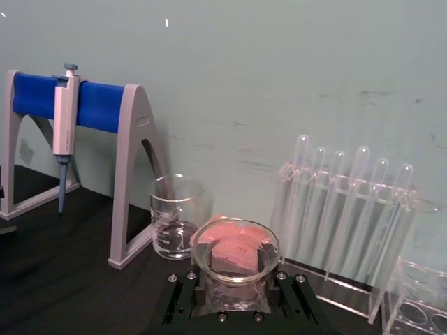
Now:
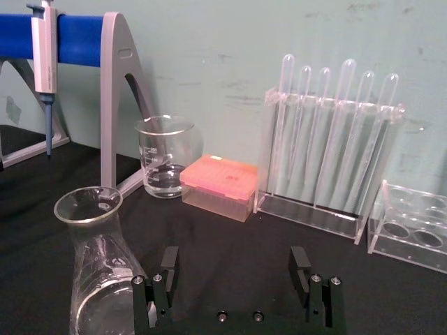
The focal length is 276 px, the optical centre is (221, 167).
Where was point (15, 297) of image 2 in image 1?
out of view
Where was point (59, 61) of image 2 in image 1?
[77, 123]
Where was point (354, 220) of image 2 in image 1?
[367, 293]
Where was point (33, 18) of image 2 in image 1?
[57, 87]
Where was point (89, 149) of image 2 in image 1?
[98, 197]
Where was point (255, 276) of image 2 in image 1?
out of view
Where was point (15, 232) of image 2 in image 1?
[21, 299]
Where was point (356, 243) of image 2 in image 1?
[370, 323]
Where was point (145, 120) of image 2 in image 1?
[157, 179]
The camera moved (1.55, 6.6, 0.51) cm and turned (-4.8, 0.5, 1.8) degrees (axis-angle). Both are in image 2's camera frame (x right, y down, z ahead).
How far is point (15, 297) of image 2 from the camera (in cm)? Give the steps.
Same point in image 1: out of view, so can't triangulate
Depth by eye ≈ 28.9 cm
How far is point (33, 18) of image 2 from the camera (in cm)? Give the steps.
Same point in image 1: (57, 87)
Lens distortion: small
Corrected for the turn = (57, 87) rotated by (4.8, -0.5, -1.8) degrees = (46, 66)
Disparity in y = 66 - 18 = 48 px
Pixels from centre = 66 - 167 = -101 px
Depth = (focal length · move down - pixels from centre · move ahead) / disparity = (276 · 6.6 - (-101) · 0.51) / 48 = (1821.6 - (-51.51)) / 48 = 1873.11 / 48 = 39.0 cm
